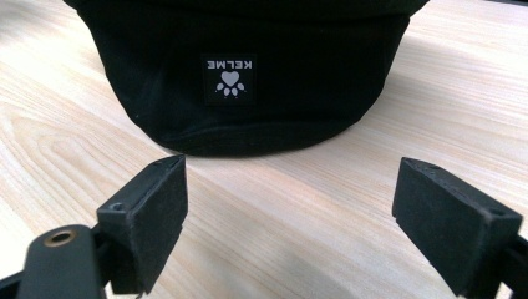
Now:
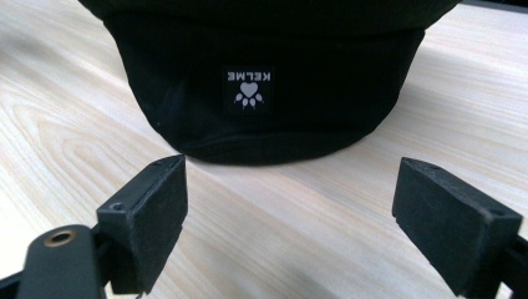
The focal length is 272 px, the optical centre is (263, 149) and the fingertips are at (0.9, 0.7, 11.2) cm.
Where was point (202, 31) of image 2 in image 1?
[177, 17]
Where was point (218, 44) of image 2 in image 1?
[195, 30]
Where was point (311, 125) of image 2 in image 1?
[296, 114]
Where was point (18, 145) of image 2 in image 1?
out of view
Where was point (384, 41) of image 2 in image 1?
[367, 27]
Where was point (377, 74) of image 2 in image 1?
[361, 61]
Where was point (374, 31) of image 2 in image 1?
[356, 16]
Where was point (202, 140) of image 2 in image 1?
[183, 131]
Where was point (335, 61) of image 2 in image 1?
[318, 47]
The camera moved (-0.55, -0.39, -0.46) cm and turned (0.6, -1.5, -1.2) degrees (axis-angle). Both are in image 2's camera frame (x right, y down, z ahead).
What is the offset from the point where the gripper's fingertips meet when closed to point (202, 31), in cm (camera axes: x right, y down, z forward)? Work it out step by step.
Same point in image 1: (177, 17)
Lens distortion: small
With the camera's turn undone = (177, 17) rotated by (-0.6, 1.5, 1.2) degrees = (188, 20)
Disparity in x = 188 - 202 = -14 px
Pixels from centre = 188 - 263 = -75 px
Depth = (focal length * move right - pixels from centre * move ahead) / disparity = (272 * (-0.55) - (-75) * (-0.46)) / (-14) = (-149.6 - 34.5) / (-14) = -184.1 / (-14) = 13.2 cm
Right of the camera = (x - centre x) * depth / focal length = (202 - 263) * 13.2 / 272 = -3.0 cm
Down from the camera = (y - centre y) * depth / focal length = (31 - 149) * 13.2 / 272 = -5.7 cm
From the fingertips = (right, down, depth) - fingertips = (-3.0, -5.7, 13.2) - (0.9, 0.7, 11.2) = (-3.9, -6.4, 2.0) cm
Between the fingers? no
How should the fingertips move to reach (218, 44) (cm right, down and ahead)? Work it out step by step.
Same point in image 1: (195, 30)
Lens distortion: small
With the camera's turn undone = (195, 30) rotated by (-0.6, 1.5, 1.2) degrees = (205, 33)
Disparity in x = 205 - 218 = -13 px
Pixels from centre = 205 - 263 = -58 px
Depth = (focal length * move right - pixels from centre * move ahead) / disparity = (272 * (-0.55) - (-58) * (-0.46)) / (-13) = (-149.6 - 26.68) / (-13) = -176.28 / (-13) = 13.6 cm
Right of the camera = (x - centre x) * depth / focal length = (218 - 263) * 13.6 / 272 = -2.2 cm
Down from the camera = (y - centre y) * depth / focal length = (44 - 149) * 13.6 / 272 = -5.2 cm
From the fingertips = (right, down, depth) - fingertips = (-2.2, -5.2, 13.6) - (0.9, 0.7, 11.2) = (-3.1, -5.9, 2.4) cm
Between the fingers? no
